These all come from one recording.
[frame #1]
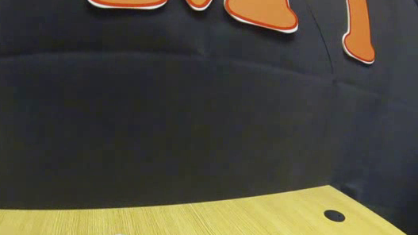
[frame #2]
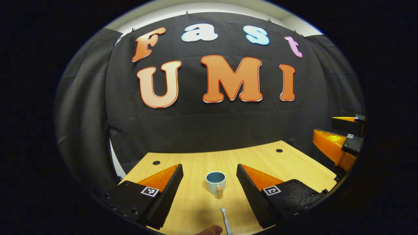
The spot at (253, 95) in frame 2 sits 64.3 centimeters from the camera.
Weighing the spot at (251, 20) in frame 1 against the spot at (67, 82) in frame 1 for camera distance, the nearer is the spot at (67, 82) in frame 1.
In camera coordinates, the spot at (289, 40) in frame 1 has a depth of 50.6 centimeters.
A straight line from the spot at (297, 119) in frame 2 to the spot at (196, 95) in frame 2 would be 89.4 centimeters long.
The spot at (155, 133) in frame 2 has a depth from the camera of 71.8 centimeters.
